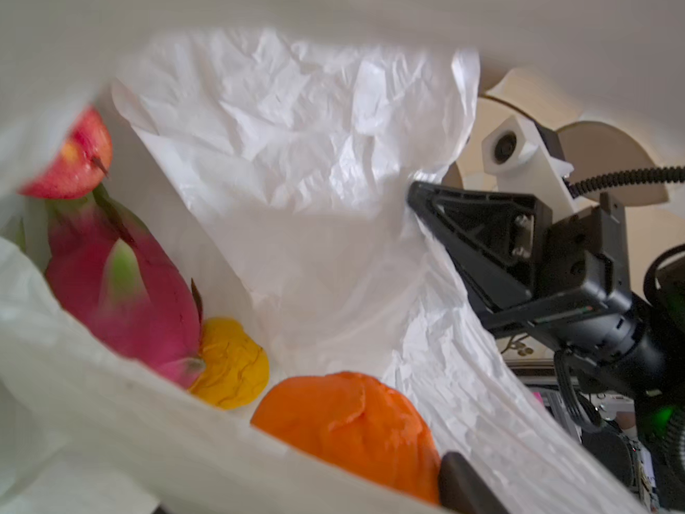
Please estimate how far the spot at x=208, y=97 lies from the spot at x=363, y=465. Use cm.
Approximately 14.9 centimetres.
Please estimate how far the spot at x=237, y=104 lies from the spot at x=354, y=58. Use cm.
Approximately 5.5 centimetres.
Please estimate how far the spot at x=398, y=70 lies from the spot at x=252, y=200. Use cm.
Approximately 9.3 centimetres.
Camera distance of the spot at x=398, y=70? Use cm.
It's 16.7 centimetres away.
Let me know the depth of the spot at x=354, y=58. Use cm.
That's 15.6 centimetres.
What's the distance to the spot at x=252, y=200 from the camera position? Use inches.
It's 7.3 inches away.
